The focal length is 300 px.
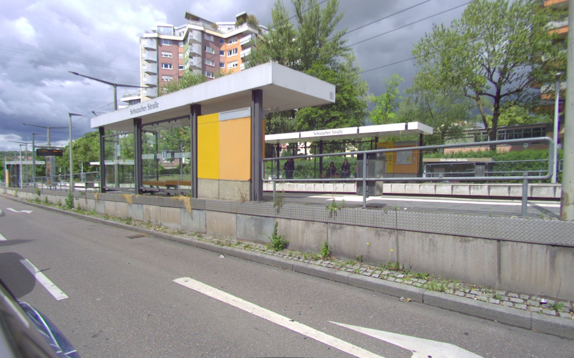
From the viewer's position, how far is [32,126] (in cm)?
4454

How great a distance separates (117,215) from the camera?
11.2 meters

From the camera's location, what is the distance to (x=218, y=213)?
23.1 feet

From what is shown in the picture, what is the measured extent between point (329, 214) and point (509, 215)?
2.41m

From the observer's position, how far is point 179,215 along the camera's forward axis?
823 cm

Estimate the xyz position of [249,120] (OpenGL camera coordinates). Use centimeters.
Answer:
(-71, 118, -635)

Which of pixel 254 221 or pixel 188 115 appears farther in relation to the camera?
pixel 188 115

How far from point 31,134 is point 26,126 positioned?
93.9ft

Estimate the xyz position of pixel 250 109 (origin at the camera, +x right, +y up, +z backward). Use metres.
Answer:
(-0.68, 1.41, -6.34)

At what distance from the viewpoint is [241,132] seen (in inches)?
256

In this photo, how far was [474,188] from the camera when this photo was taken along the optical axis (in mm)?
11135

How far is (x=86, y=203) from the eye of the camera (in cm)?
1351

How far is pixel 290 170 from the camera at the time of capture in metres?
19.0

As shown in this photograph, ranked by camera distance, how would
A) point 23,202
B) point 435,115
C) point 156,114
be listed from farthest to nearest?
point 435,115, point 23,202, point 156,114

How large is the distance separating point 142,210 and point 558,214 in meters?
10.0

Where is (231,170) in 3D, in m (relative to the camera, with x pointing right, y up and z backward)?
(-1.15, 0.17, -6.75)

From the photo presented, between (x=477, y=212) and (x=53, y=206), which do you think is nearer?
(x=477, y=212)

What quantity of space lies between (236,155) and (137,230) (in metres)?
4.34

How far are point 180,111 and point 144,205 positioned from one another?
3251 mm

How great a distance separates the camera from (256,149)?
6251 mm

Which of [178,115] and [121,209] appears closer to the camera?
[178,115]

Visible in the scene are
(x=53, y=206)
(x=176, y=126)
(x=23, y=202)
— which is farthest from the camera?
(x=23, y=202)

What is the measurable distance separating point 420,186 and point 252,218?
882 centimetres
